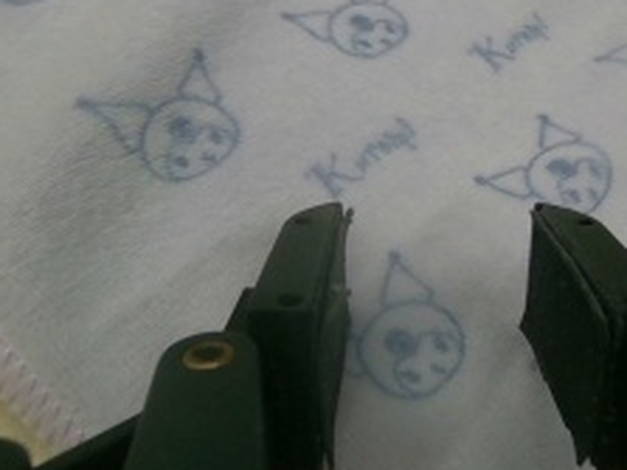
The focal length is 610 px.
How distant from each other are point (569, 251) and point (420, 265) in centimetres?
3.8

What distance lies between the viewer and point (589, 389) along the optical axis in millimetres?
74

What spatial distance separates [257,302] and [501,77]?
0.376 ft

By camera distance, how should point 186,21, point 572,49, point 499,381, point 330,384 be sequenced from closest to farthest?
point 330,384, point 499,381, point 186,21, point 572,49

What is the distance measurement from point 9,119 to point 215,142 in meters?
0.040

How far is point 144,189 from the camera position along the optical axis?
4.27 inches

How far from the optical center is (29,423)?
101mm

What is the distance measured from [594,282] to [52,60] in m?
0.102

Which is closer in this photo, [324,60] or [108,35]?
[108,35]

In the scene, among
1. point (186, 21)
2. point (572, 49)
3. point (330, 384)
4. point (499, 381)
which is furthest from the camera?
point (572, 49)

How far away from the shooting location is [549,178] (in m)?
0.145

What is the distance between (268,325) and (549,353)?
0.044 m

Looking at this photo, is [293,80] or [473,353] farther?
[293,80]

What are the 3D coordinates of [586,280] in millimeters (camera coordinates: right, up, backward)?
(36, -6, -77)

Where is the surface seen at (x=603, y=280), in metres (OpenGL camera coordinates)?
(0.037, -0.006, -0.074)

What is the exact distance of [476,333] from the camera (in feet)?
0.363

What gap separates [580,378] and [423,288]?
0.134 feet

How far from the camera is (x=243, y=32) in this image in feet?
0.473

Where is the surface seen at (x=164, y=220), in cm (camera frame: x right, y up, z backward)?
(-2.5, 0.2, -10.6)

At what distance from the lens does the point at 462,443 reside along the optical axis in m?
0.116

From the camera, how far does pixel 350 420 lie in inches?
3.97

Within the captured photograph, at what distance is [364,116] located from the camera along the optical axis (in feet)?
0.463

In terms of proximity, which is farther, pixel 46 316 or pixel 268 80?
pixel 268 80
